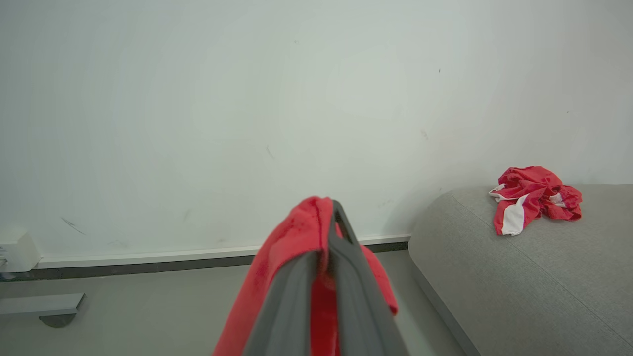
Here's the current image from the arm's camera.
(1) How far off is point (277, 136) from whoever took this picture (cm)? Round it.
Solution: about 58 centimeters
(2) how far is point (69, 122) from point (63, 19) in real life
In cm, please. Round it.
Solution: about 19 centimeters
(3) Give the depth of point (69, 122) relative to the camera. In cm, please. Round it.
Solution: about 46 centimeters
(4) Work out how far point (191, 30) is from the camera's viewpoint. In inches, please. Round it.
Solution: about 17 inches
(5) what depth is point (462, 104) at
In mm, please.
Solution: about 661 millimeters
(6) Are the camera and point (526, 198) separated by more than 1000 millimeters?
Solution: no
